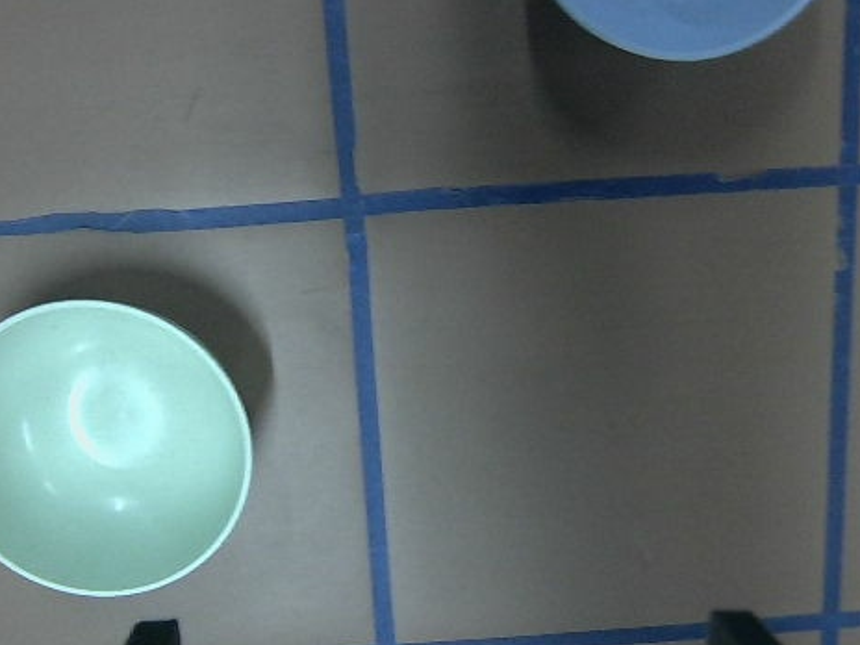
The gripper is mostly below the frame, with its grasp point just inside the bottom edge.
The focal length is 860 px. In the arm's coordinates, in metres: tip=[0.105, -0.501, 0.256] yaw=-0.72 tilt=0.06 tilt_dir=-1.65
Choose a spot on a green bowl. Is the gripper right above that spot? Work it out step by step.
Green bowl: pixel (93, 438)
Spot straight below the gripper: (380, 353)
Offset right in the image ≈ -0.144 m
Offset up in the image ≈ -0.038 m
Image right, in the arm's axes = (cos(yaw), sin(yaw)) = (cos(-0.72), sin(-0.72)) = (0.752, -0.659)
Image up, in the arm's axes = (-sin(yaw), cos(yaw)) = (0.659, 0.752)
Move = offset right × image right + offset up × image up = -0.144 × (0.752, -0.659) + (-0.038) × (0.659, 0.752) = (-0.133, 0.066) m
Target = tip + move = (0.105, -0.501) + (-0.133, 0.066) = (-0.028, -0.435) m
Length of the move = √((-0.133)² + 0.066²) = 0.148 m
Lined up (within 0.02 m)? 0.148 ≥ 0.02, so no
